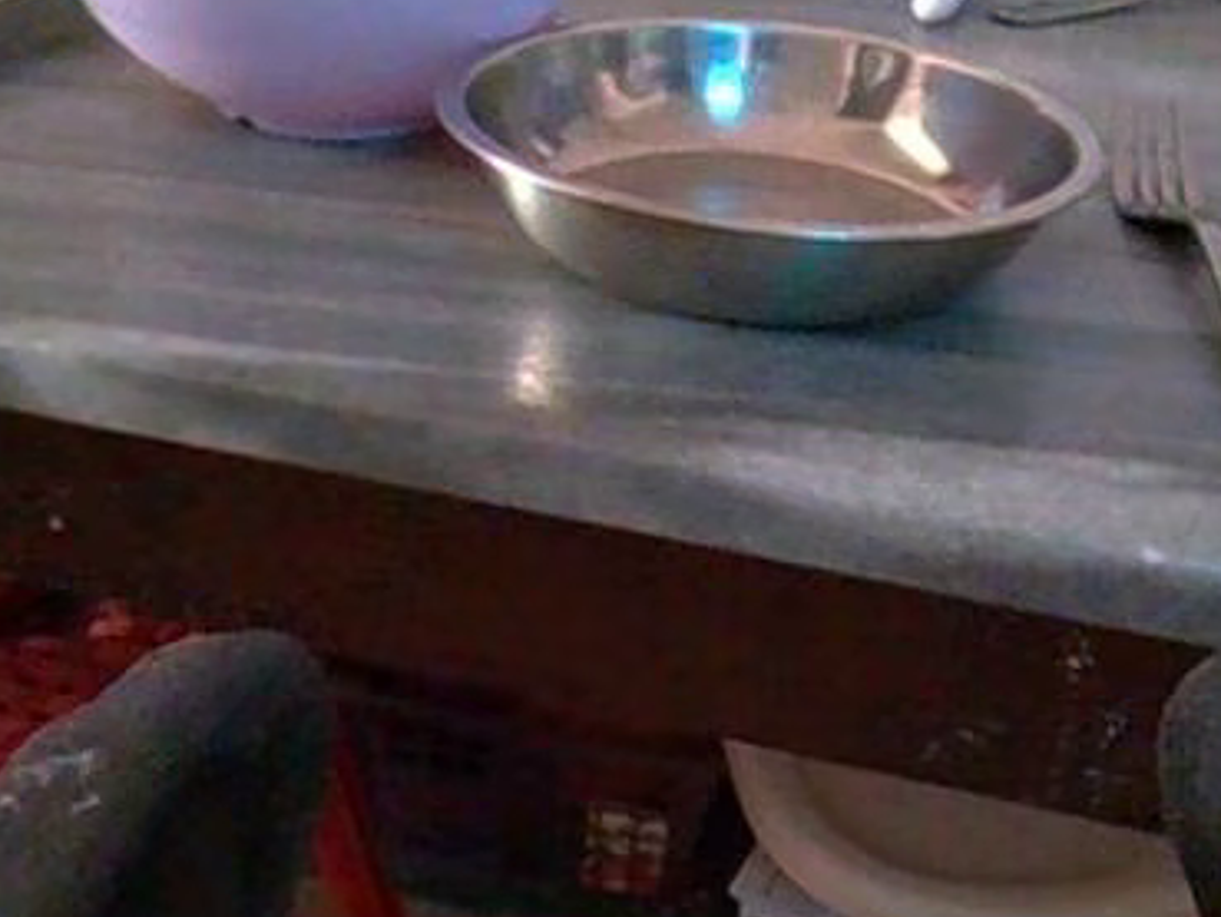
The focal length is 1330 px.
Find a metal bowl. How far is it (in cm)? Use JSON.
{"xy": [792, 177], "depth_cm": 32.2}
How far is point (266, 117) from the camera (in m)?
0.328
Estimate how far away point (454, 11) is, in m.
0.303
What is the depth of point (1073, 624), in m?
0.228
